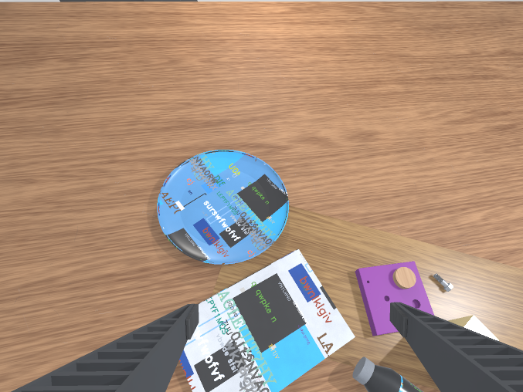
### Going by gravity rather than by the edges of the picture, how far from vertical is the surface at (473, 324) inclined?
about 90°

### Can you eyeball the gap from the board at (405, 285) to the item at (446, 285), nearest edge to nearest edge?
about 2.9 centimetres

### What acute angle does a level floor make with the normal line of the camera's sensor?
about 60°

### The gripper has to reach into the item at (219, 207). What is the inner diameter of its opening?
about 20.3 centimetres

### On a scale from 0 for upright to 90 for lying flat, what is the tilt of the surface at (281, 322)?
about 90°

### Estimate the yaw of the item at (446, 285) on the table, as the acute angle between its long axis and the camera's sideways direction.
about 48°

